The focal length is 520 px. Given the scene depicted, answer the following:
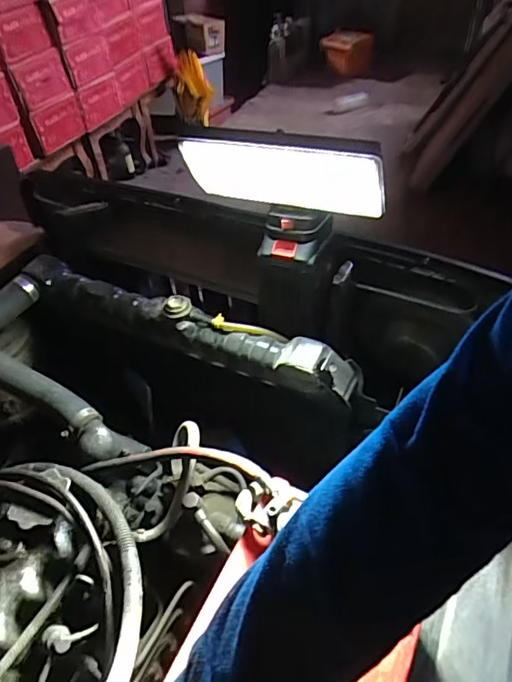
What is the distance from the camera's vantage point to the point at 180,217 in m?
0.864

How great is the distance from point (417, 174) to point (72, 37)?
168.1cm

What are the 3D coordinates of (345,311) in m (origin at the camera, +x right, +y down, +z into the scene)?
(0.129, -0.042, 0.744)

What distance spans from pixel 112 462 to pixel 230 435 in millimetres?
172

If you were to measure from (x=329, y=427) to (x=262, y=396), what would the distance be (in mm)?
106

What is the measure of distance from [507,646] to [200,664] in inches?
15.86

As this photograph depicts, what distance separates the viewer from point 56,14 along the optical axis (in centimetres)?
215.7

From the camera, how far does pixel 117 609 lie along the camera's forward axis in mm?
554

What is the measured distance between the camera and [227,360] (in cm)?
68.1

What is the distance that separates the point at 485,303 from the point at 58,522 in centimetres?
60.3

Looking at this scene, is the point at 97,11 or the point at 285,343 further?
the point at 97,11

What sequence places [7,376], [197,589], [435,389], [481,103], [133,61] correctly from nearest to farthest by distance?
[435,389], [197,589], [7,376], [481,103], [133,61]

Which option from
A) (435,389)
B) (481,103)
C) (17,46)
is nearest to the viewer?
(435,389)

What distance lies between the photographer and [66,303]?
2.571 ft

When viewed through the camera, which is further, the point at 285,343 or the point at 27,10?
the point at 27,10

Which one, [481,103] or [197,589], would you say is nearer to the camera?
[197,589]

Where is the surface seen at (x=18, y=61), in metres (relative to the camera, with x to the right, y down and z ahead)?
(-0.944, -1.112, 2.052)

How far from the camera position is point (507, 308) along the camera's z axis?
0.278 m

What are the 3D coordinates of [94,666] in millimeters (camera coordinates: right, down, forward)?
(-182, 367, 580)

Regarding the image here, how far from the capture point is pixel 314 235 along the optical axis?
24.56 inches

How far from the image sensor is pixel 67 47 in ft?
7.577

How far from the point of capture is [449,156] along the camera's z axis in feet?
7.585

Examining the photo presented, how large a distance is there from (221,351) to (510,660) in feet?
1.526
